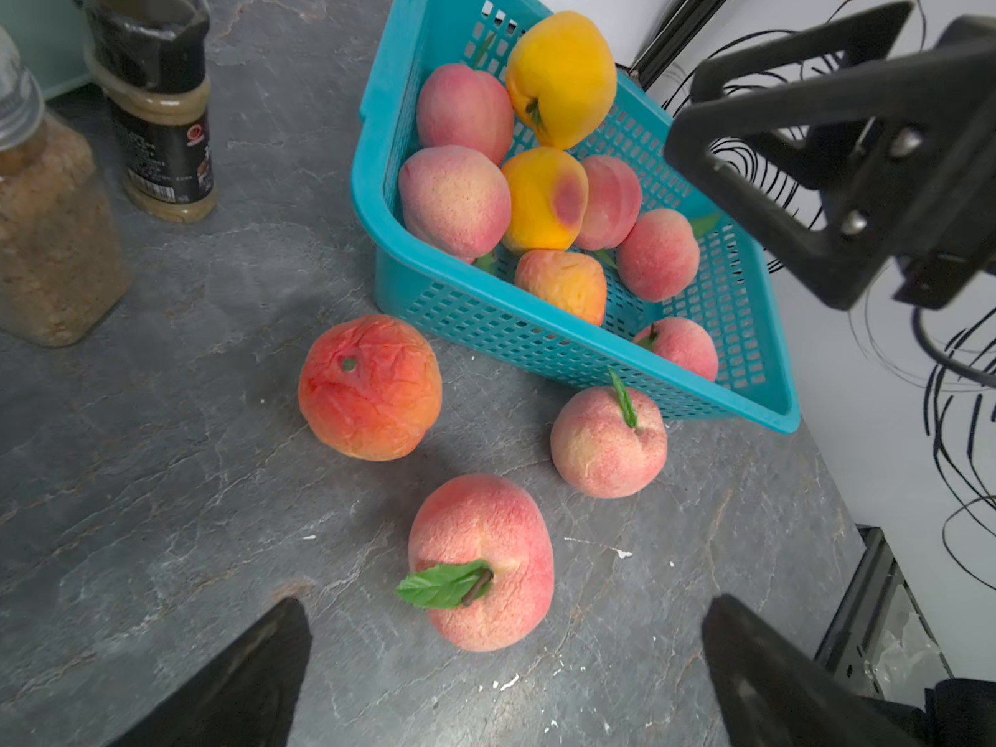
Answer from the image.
If the pink peach at pixel (660,250) were picked up and set down right beside the orange-red peach at pixel (477,520), would it have moved mostly toward the camera or away from the camera? Answer: Toward the camera.
Which of the pink peach at pixel (660,250) or the orange-red peach at pixel (477,520) would come nearer the other if slid rightward in the camera's view? Answer: The orange-red peach.
Which side of the orange-red peach at pixel (477,520) would I tap, left or right as seen in the image, to move it farther from the pink peach at pixel (660,250)? Answer: Right.
Assuming identical actual sizes, which would cover more pixels: the pink peach at pixel (660,250) or the orange-red peach at pixel (477,520)? Answer: The orange-red peach.
